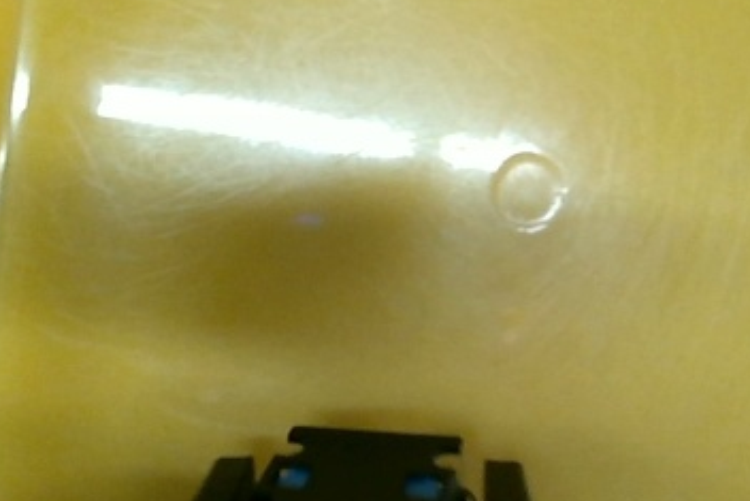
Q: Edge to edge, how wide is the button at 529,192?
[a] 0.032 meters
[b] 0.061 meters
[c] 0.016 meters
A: c
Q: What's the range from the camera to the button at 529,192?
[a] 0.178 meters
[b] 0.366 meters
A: a
